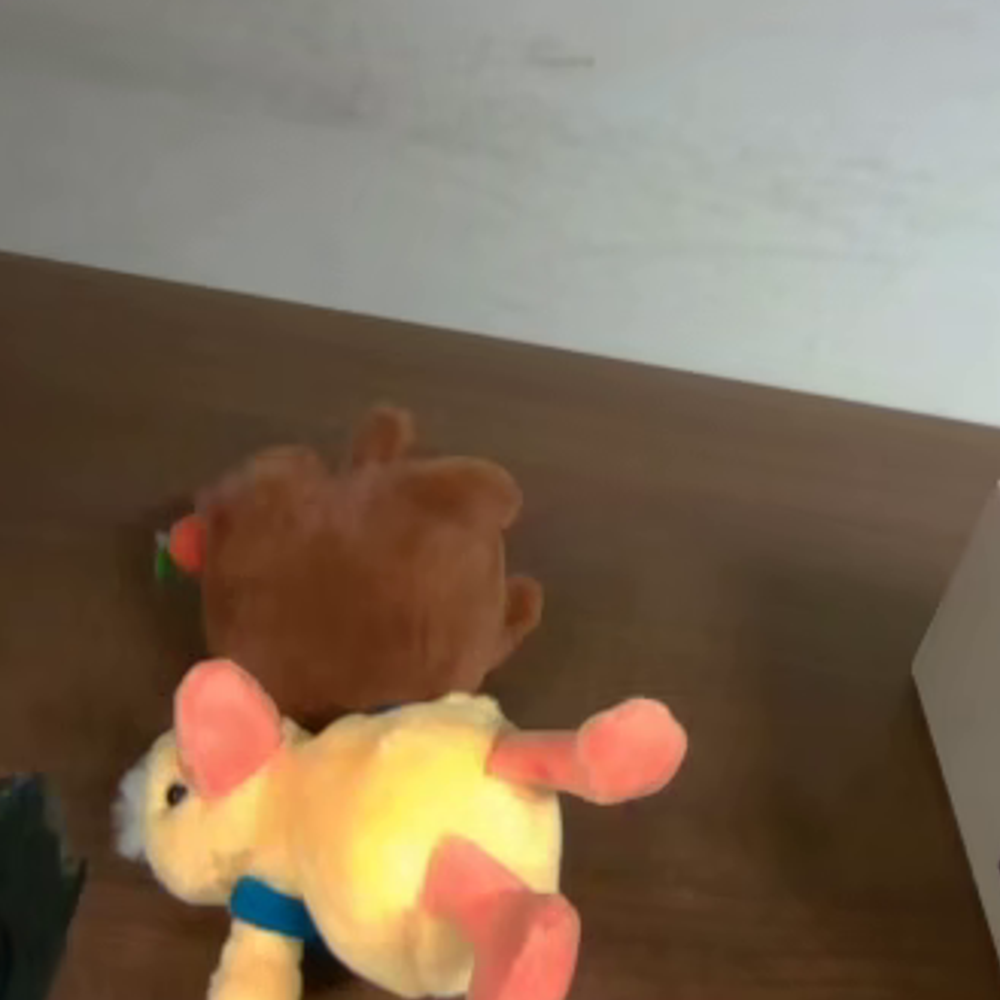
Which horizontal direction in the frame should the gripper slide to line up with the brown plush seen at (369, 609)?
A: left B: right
A: left

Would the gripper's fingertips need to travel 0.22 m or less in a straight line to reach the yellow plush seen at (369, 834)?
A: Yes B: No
A: Yes

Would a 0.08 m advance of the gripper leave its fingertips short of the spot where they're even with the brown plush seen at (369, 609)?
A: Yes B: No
A: Yes

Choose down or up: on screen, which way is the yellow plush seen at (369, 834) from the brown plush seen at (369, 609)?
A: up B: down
B: down

